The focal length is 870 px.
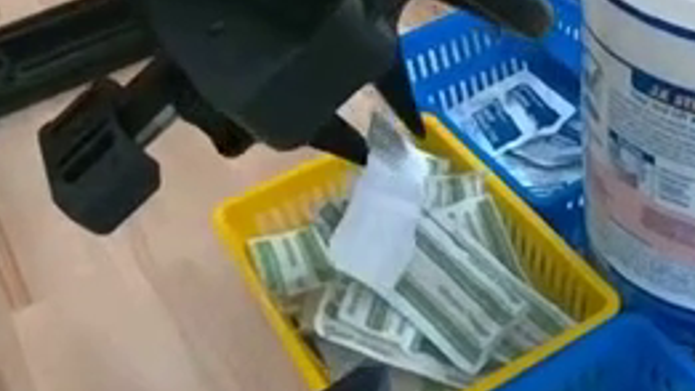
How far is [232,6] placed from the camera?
232 millimetres

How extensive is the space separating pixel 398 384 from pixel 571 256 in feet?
0.279

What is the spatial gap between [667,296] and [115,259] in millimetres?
293

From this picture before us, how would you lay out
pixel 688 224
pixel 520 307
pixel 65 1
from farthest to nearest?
pixel 65 1 > pixel 520 307 > pixel 688 224

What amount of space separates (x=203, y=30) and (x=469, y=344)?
15.9cm

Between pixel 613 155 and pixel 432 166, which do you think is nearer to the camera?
pixel 613 155

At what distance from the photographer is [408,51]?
46.8cm

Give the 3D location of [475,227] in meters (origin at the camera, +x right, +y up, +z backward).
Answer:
(0.055, -0.014, -0.362)

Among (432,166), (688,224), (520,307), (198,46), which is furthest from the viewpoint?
(432,166)

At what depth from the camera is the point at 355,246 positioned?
33.3 centimetres

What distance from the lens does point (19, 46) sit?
24.37 inches

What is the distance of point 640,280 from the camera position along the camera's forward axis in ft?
0.967

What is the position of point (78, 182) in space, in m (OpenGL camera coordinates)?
(-0.083, 0.004, -0.290)

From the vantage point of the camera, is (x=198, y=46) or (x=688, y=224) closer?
(x=198, y=46)

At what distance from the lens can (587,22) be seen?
261mm

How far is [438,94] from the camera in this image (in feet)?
1.588

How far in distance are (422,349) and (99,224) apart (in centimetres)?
12.2

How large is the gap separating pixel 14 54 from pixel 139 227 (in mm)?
200

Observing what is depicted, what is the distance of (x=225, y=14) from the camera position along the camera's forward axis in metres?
0.233

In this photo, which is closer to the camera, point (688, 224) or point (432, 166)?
point (688, 224)

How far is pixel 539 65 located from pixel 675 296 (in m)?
0.241

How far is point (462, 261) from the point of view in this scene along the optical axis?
13.67 inches

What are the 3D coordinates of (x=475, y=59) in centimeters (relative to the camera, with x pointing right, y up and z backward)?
(7.3, 7.6, -48.7)
